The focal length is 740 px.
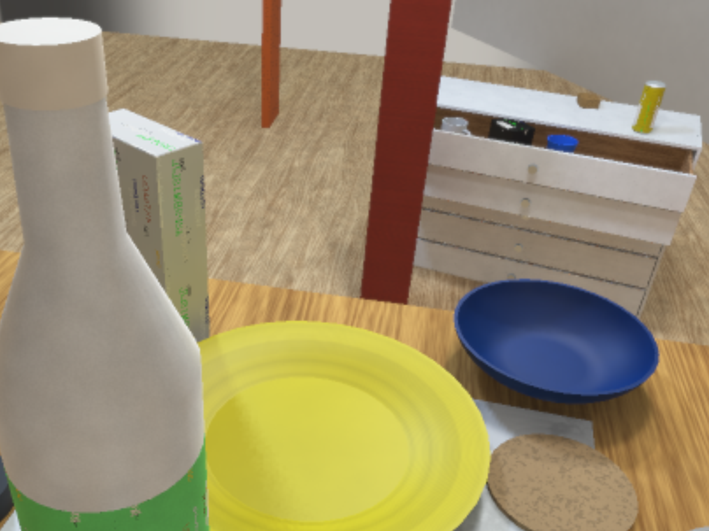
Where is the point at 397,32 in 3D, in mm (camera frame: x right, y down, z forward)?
(98, -547, 1803)

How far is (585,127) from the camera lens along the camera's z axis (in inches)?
85.38

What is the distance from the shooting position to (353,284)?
7.905 ft

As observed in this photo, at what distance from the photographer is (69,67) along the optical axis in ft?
0.635

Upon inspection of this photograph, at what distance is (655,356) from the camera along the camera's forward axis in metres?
0.554

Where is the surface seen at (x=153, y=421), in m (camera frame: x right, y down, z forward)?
(-0.066, 0.052, 0.237)

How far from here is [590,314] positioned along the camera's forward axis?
0.623 m

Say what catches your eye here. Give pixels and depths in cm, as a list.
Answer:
- coaster [562,491]: 47.0 cm
- bottle [97,400]: 22.5 cm

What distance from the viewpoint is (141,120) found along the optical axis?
0.524 metres

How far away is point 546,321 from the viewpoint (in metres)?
0.629

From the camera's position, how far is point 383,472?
47.0cm
